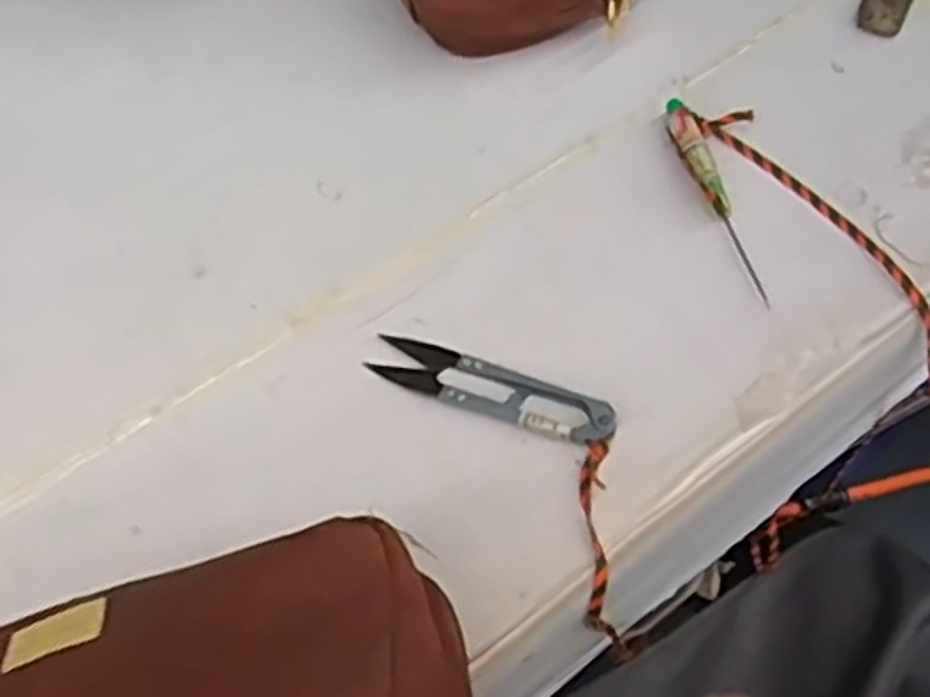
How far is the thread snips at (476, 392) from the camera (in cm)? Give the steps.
Endpoints: (369, 362), (607, 441)
Actual size ≈ 9.8 cm
Size in the image = √((607 − 369)² + (441 − 362)²) = 251 px
Focal length ≈ 1000 px
Distance from the camera = focal length × actual size / size in the image = 1000 × 9.8 / 251 = 39.0 cm
